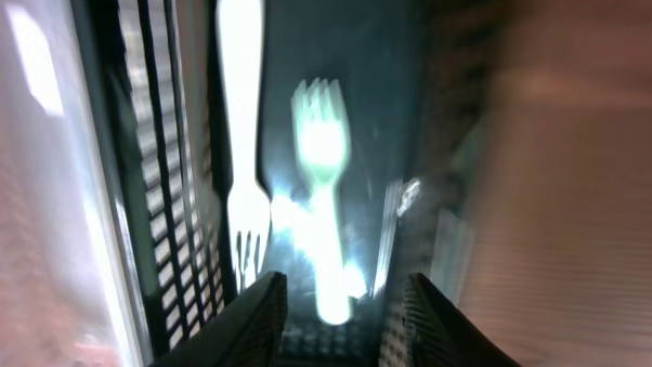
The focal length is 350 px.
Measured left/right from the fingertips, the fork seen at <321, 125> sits 13 millimeters to the left.
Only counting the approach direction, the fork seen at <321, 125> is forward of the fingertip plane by 114 millimeters.
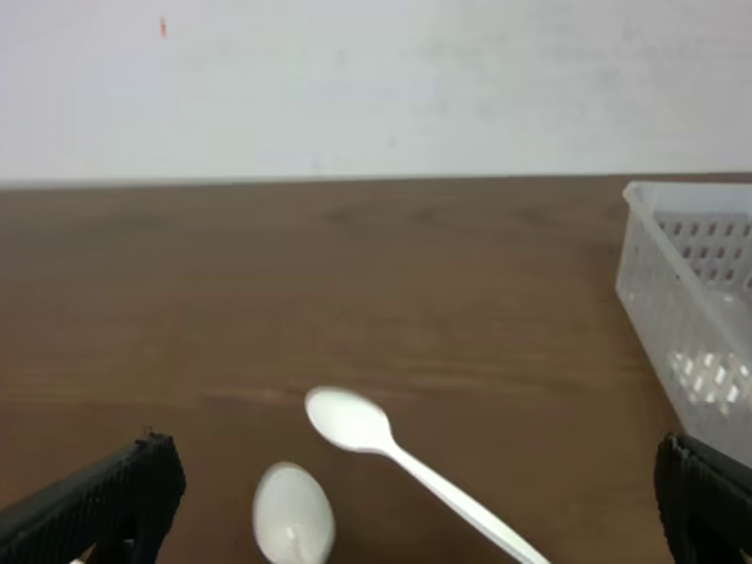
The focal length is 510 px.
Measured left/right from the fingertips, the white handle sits 21 millimeters to the right.
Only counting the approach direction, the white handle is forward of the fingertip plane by 119 millimeters.
